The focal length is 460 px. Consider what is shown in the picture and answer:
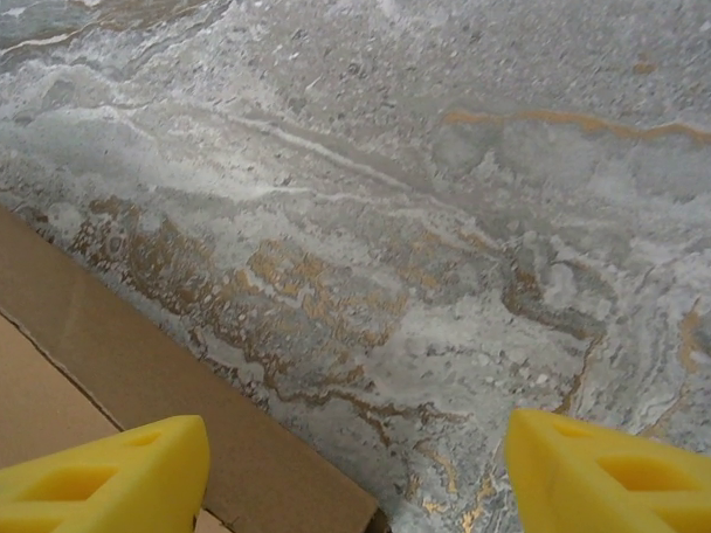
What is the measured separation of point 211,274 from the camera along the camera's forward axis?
0.146m

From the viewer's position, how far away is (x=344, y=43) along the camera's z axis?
0.437ft

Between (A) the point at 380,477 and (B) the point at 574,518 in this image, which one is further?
(A) the point at 380,477

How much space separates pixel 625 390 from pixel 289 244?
0.314 ft

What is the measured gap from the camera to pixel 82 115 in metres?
0.165

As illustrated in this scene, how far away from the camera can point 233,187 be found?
0.144 m

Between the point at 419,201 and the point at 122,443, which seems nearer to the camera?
the point at 122,443

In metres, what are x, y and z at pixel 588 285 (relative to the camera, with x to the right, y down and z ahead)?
(0.057, 0.005, 0.112)

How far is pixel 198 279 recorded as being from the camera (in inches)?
5.80

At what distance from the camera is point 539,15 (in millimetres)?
116

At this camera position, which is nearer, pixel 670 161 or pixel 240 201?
pixel 670 161

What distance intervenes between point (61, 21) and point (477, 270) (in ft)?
0.586

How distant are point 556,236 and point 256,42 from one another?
0.351 ft

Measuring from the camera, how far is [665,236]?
0.107 metres

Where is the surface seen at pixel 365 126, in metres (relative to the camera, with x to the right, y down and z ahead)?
(0.003, -0.040, 0.131)

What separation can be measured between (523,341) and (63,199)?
0.165 metres

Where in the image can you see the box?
(104, 354)

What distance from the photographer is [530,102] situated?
11.7 centimetres
